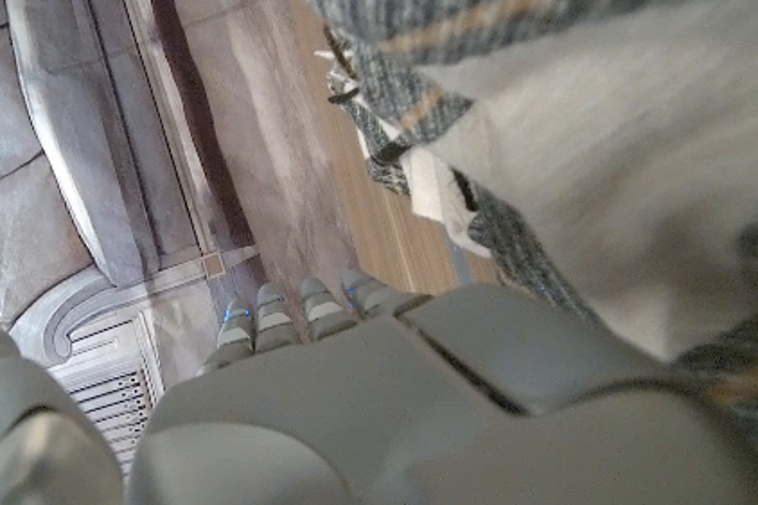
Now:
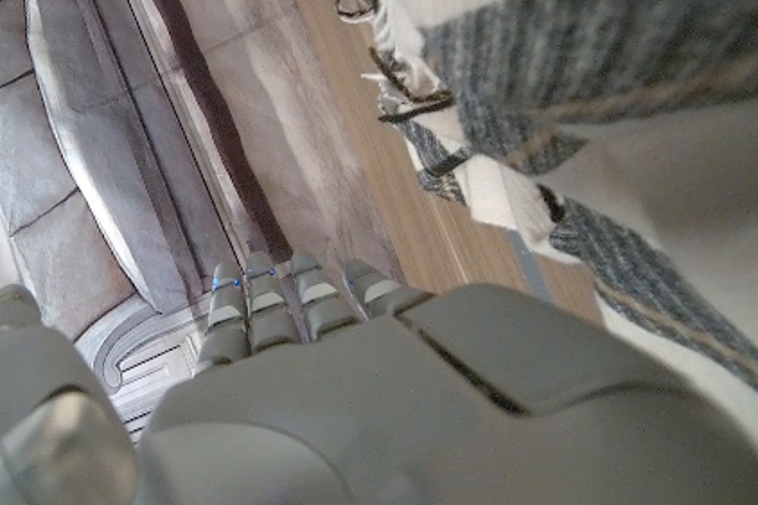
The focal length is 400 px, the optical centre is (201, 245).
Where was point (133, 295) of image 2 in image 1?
[90, 266]
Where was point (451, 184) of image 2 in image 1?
[399, 176]
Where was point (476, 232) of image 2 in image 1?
[419, 228]
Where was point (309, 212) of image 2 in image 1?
[274, 200]
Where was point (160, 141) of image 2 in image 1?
[131, 111]
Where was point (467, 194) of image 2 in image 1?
[411, 188]
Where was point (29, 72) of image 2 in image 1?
[3, 26]
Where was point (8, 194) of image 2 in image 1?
out of view
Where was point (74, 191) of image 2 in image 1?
[39, 154]
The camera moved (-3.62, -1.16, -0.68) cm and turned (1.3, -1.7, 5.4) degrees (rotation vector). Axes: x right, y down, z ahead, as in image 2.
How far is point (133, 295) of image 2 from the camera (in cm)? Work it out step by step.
Same point in image 1: (90, 266)
Lens distortion: small
With the camera's turn undone = (90, 266) rotated by (-1.3, 1.7, -5.4) degrees = (105, 285)
Shift in x = 105 − 133 = -28 px
Pixels from centre = 105 − 201 = -96 px
Depth = (focal length × move right − pixels from centre × move ahead) / shift = (400 × (-3.62) − (-96) × (-0.68)) / (-28) = (-1448 − 65.28) / (-28) = -1513.28 / (-28) = 54.0 cm
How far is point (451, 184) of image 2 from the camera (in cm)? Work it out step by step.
Same point in image 1: (399, 176)
Lens distortion: small
With the camera's turn undone = (399, 176) rotated by (-1.3, 1.7, -5.4) degrees = (406, 165)
Shift in x = 406 − 451 = -45 px
Pixels from centre = 406 − 201 = 205 px
Depth = (focal length × move right − pixels from centre × move ahead) / shift = (400 × (-3.62) − 205 × (-0.68)) / (-45) = (-1448 − (-139.4)) / (-45) = -1308.6 / (-45) = 29.1 cm
